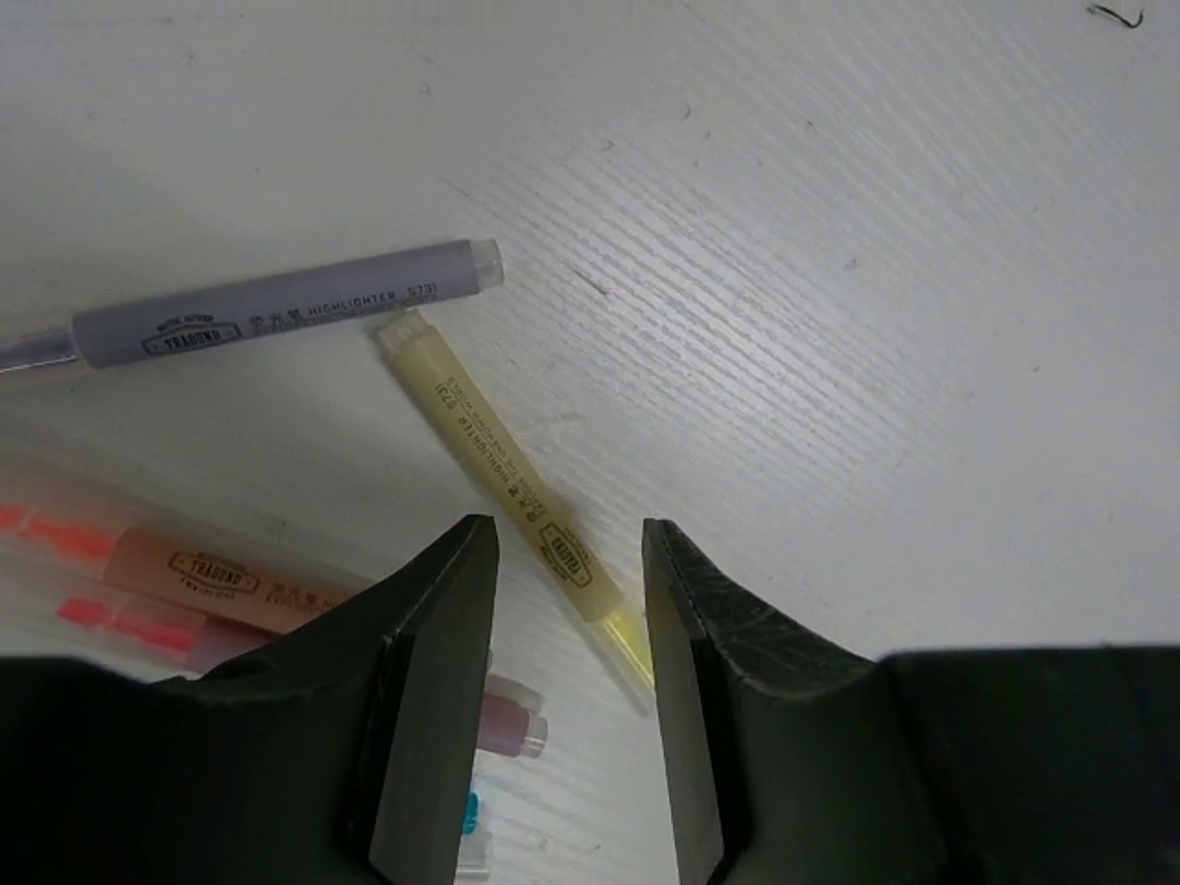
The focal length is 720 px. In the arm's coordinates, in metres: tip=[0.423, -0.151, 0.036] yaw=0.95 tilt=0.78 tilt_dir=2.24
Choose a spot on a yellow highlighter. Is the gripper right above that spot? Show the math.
Yellow highlighter: pixel (502, 476)
Going straight down, the gripper lands at: (552, 516)
Offset right in the image ~ -0.011 m
Offset up in the image ~ 0.010 m
Image right, in the arm's axes = (cos(yaw), sin(yaw)) = (cos(0.95), sin(0.95)) = (0.582, 0.813)
Image up, in the arm's axes = (-sin(yaw), cos(yaw)) = (-0.813, 0.582)
Move = offset right * image right + offset up * image up = -0.011 * (0.582, 0.813) + 0.010 * (-0.813, 0.582) = (-0.015, -0.003) m
Target = tip + move = (0.423, -0.151) + (-0.015, -0.003) = (0.408, -0.154) m
Length of the move = sqrt((-0.015)**2 + (-0.003)**2) = 0.015 m
Lined up (within 0.02 m)? 0.015 < 0.02, so yes
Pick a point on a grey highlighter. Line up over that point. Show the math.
Grey highlighter: pixel (277, 318)
Going straight down, the gripper lands at: (552, 516)
Offset right in the image ~ -0.054 m
Offset up in the image ~ 0.043 m
Image right, in the arm's axes = (cos(yaw), sin(yaw)) = (cos(0.95), sin(0.95)) = (0.582, 0.813)
Image up, in the arm's axes = (-sin(yaw), cos(yaw)) = (-0.813, 0.582)
Move = offset right * image right + offset up * image up = -0.054 * (0.582, 0.813) + 0.043 * (-0.813, 0.582) = (-0.066, -0.019) m
Target = tip + move = (0.423, -0.151) + (-0.066, -0.019) = (0.357, -0.170) m
Length of the move = sqrt((-0.066)**2 + (-0.019)**2) = 0.069 m
Lined up to begin with (within 0.02 m)? 0.069 >= 0.02, so no
